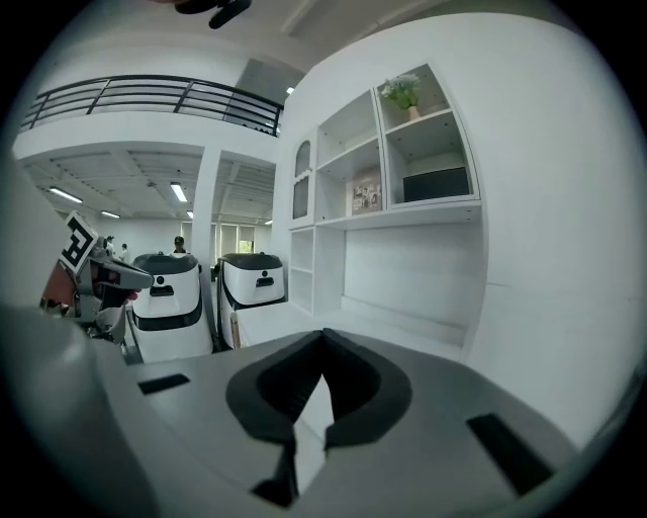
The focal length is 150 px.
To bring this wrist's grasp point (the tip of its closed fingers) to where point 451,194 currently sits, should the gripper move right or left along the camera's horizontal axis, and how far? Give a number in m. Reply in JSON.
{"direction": "right", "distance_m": 0.372}

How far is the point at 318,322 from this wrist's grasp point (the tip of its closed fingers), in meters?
0.697

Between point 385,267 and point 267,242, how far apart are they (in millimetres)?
6565

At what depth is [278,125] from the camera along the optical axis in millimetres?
2000

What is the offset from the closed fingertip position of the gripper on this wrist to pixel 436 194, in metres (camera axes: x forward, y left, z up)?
(0.266, -0.346, 0.235)

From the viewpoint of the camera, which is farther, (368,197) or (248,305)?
(248,305)

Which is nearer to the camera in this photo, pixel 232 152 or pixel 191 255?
pixel 191 255

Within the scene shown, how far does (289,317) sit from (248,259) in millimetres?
659

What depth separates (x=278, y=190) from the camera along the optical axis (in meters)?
1.785

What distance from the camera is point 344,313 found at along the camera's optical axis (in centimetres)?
86.1

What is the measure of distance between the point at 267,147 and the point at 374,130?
67.32 inches

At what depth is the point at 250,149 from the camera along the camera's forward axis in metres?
1.662

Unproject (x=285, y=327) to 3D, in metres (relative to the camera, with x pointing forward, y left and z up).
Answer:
(0.685, 0.173, -0.340)

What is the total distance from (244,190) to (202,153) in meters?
1.911

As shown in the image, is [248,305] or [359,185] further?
[248,305]

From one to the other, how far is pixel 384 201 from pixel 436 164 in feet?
1.134

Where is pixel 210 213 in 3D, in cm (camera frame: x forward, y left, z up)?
(148.6, 126.0, 48.3)

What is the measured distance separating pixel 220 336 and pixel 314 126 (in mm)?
1922

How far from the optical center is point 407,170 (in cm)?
58.0

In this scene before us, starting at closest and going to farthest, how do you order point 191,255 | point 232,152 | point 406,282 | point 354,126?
point 406,282
point 354,126
point 191,255
point 232,152

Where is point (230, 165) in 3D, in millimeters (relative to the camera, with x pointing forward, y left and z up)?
(2021, 1445, 1453)

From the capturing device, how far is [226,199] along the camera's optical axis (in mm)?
3780

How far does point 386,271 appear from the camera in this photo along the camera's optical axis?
0.735 m

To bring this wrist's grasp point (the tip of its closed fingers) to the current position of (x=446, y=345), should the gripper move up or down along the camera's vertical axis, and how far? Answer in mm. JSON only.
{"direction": "down", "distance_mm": 299}

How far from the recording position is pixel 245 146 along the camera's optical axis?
1.614 m

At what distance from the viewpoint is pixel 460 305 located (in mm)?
464

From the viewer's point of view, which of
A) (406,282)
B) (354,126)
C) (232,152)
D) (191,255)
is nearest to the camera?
(406,282)
